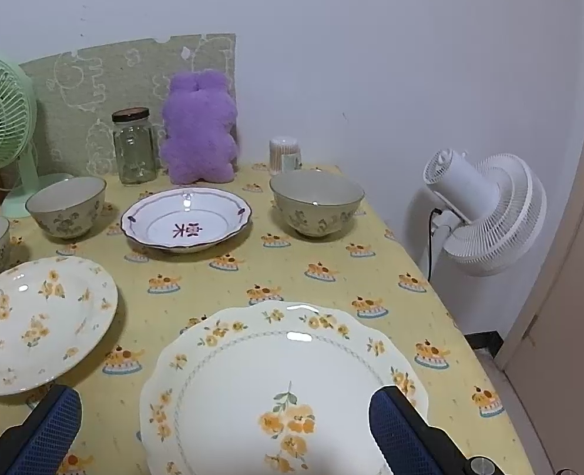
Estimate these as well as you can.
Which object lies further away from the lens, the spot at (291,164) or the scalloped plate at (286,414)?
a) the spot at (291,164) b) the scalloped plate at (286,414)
a) the spot at (291,164)
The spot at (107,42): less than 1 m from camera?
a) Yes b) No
a) Yes
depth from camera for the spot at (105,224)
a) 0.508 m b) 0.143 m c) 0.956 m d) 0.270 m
a) 0.508 m
